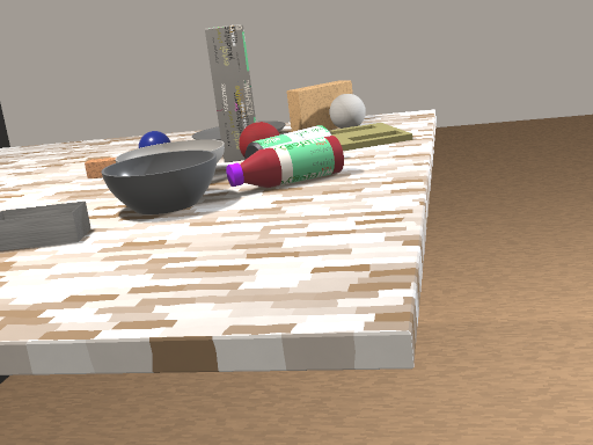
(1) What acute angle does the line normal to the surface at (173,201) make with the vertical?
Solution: about 51°
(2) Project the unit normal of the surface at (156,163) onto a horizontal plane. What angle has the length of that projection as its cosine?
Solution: about 16°
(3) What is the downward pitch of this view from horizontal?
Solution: about 16°
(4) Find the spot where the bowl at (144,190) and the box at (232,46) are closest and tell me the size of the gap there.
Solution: about 0.180 m
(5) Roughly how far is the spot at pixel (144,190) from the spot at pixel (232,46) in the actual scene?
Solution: about 0.367 m
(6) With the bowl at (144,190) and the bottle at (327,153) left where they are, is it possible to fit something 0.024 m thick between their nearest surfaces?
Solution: no
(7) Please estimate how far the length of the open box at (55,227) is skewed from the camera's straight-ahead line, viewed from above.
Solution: about 88°
